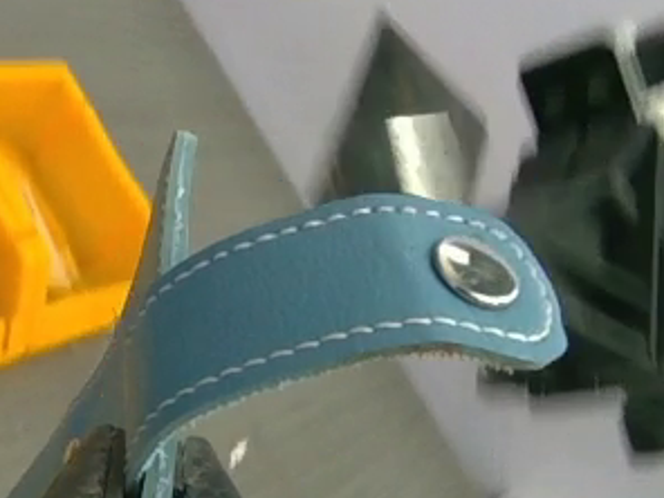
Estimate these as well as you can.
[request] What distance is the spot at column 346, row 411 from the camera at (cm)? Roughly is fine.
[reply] approx. 84 centimeters
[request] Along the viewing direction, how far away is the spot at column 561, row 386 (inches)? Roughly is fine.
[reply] approx. 13 inches
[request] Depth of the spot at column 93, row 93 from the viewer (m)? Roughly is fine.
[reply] approx. 0.81 meters
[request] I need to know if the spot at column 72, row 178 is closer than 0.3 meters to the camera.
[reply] no
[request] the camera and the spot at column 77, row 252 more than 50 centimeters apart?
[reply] yes
